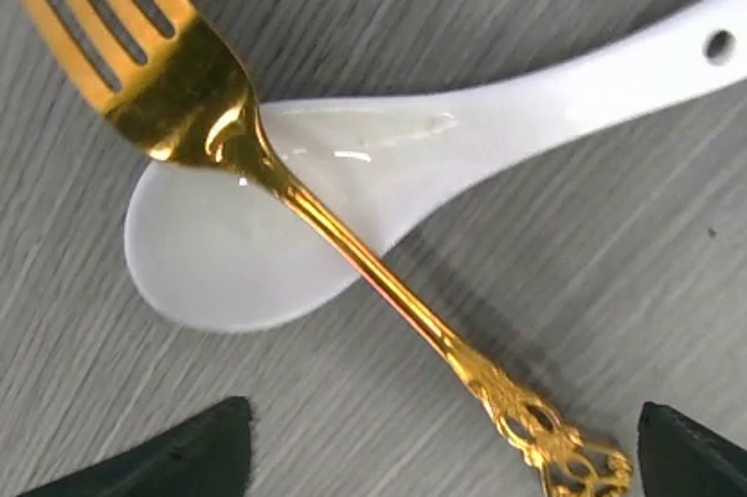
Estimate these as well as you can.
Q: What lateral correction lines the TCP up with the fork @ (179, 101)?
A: That's 5.0 cm to the left.
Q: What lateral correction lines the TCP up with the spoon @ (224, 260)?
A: That's 5.0 cm to the left.
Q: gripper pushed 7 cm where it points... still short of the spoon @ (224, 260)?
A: No.
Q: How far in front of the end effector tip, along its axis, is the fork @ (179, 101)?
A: I'd say 3.7 cm.
